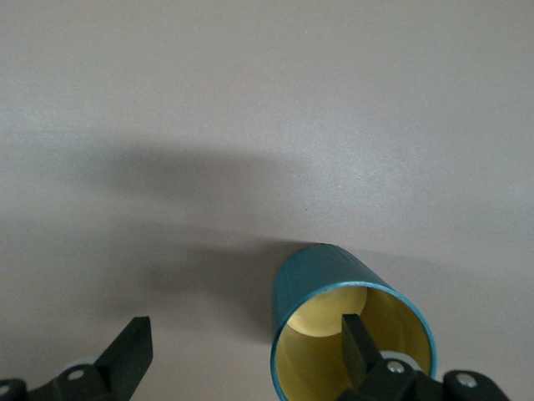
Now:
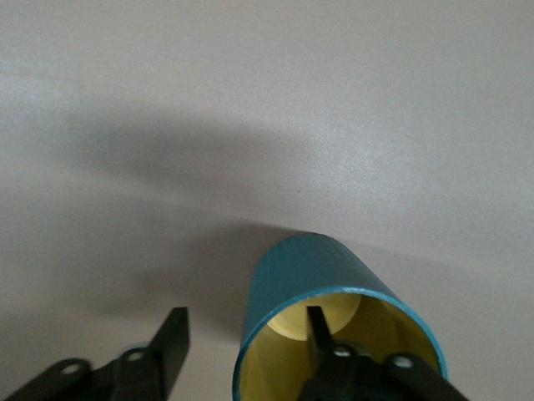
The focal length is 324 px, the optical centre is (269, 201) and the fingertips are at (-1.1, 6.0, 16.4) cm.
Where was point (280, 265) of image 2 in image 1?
[298, 271]
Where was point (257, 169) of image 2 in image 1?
[265, 191]
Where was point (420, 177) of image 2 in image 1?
[407, 189]
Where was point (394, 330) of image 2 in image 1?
[394, 315]
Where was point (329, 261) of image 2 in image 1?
[337, 264]
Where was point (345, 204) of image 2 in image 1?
[346, 217]
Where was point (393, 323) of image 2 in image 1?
[393, 310]
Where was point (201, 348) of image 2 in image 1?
[231, 351]
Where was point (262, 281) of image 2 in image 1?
[284, 285]
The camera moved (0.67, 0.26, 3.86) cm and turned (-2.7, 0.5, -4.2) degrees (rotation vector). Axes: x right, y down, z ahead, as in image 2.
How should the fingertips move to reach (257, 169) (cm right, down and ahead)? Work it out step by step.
Same point in image 1: (265, 191)
Lens distortion: small
With the camera's turn undone = (265, 191) rotated by (2.7, -0.5, 4.2) degrees = (263, 175)
Disparity in x = 263 - 257 = 6 px, too small to triangulate
Depth by eye ≈ 20.3 cm
Right of the camera = (x - centre x) * depth / focal length = (257 - 269) * 20.3 / 324 = -0.8 cm
Down from the camera = (y - centre y) * depth / focal length = (169 - 201) * 20.3 / 324 = -2.0 cm
From the fingertips = (right, down, depth) - fingertips = (-0.8, -2.0, 20.3) - (-1.1, 6.0, 16.4) = (0.3, -8.0, 3.9) cm
Between the fingers? no
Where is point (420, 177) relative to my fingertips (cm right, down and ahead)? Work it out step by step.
Same point in image 1: (407, 189)
Lens distortion: small, but the shift is too small to rely on once the turn is undone
Depth by eye ≈ 20.5 cm
Right of the camera = (x - centre x) * depth / focal length = (420 - 269) * 20.5 / 324 = 9.6 cm
Down from the camera = (y - centre y) * depth / focal length = (177 - 201) * 20.5 / 324 = -1.5 cm
From the fingertips = (right, down, depth) - fingertips = (9.6, -1.5, 20.5) - (-1.1, 6.0, 16.4) = (10.7, -7.5, 4.1) cm
Between the fingers? no
